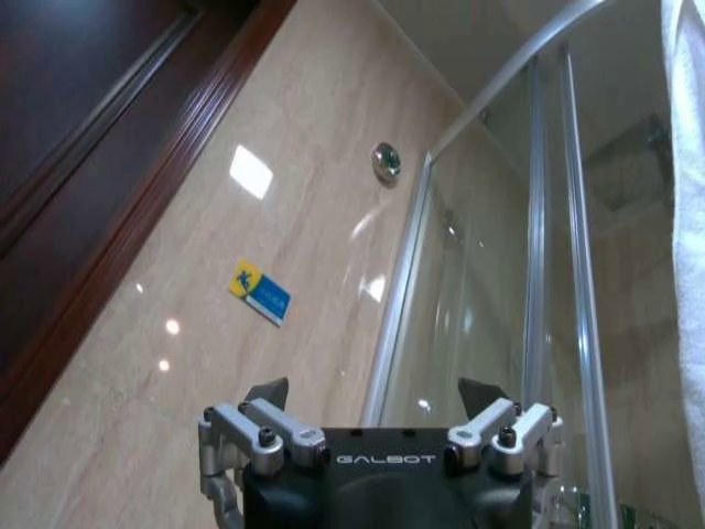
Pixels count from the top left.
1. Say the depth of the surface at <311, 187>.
892 mm.
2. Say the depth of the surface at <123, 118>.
798 mm.
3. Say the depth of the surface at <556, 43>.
825 mm.
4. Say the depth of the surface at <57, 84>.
758 mm.
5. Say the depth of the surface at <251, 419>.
147 mm.
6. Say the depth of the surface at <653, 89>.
867 mm.
